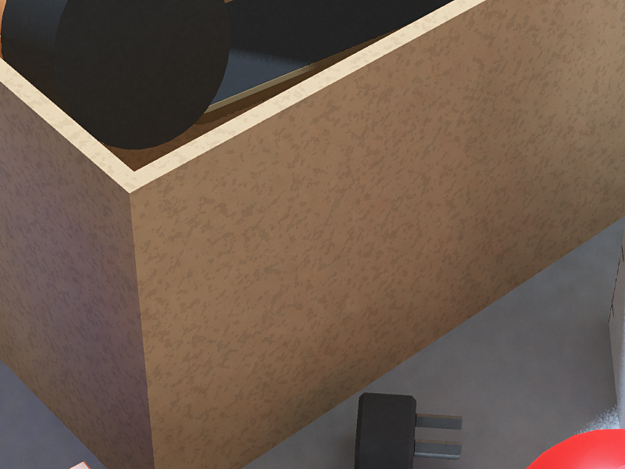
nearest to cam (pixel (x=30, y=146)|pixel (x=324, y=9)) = pixel (x=30, y=146)
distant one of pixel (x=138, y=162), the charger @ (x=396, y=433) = pixel (x=138, y=162)
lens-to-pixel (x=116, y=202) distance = 21.9 inches
